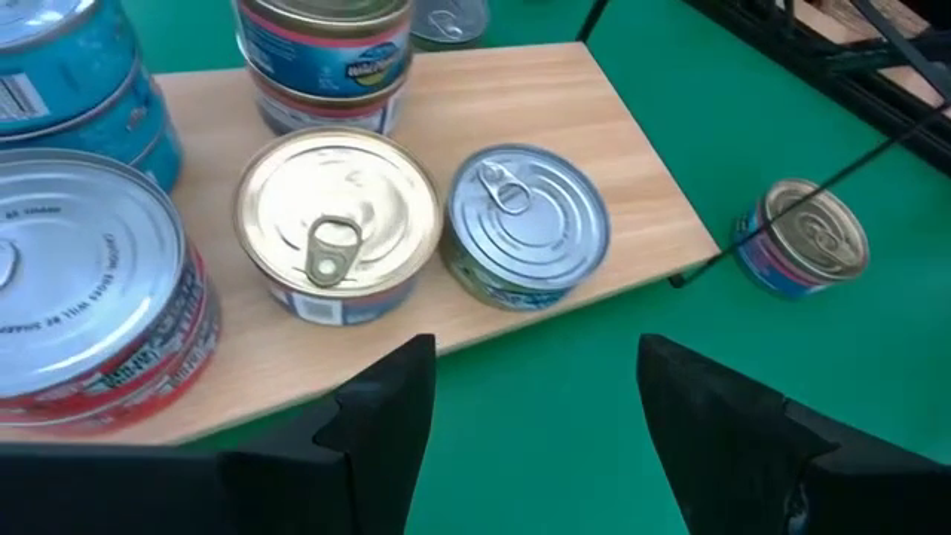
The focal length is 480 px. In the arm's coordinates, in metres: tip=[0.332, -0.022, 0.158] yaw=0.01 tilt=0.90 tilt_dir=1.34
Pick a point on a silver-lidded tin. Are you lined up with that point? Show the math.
Silver-lidded tin: pixel (97, 268)
Going straight down, the gripper lands at: (406, 462)
Gap right in the picture ≈ -0.119 m
Gap up in the picture ≈ 0.038 m
Picture right, in the arm's axes = (cos(yaw), sin(yaw)) = (cos(0.01), sin(0.01)) = (1.000, 0.010)
Picture up, in the arm's axes = (-sin(yaw), cos(yaw)) = (-0.010, 1.000)
Move = gap right × picture right + gap up × picture up = -0.119 × (1.000, 0.010) + 0.038 × (-0.010, 1.000) = (-0.119, 0.037) m
Goal = tip + move = (0.332, -0.022) + (-0.119, 0.037) = (0.213, 0.015) m
Length of the move = √((-0.119)² + 0.037²) = 0.125 m
Lined up (within 0.02 m)? 0.125 ≥ 0.02, so no
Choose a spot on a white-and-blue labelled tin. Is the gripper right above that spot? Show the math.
White-and-blue labelled tin: pixel (67, 37)
Going straight down, the gripper lands at: (406, 462)
Gap right in the picture ≈ -0.135 m
Gap up in the picture ≈ 0.098 m
Picture right, in the arm's axes = (cos(yaw), sin(yaw)) = (cos(0.01), sin(0.01)) = (1.000, 0.010)
Picture up, in the arm's axes = (-sin(yaw), cos(yaw)) = (-0.010, 1.000)
Move = gap right × picture right + gap up × picture up = -0.135 × (1.000, 0.010) + 0.098 × (-0.010, 1.000) = (-0.136, 0.097) m
Goal = tip + move = (0.332, -0.022) + (-0.136, 0.097) = (0.196, 0.075) m
Length of the move = √((-0.136)² + 0.097²) = 0.167 m
Lined up (within 0.02 m)? 0.167 ≥ 0.02, so no
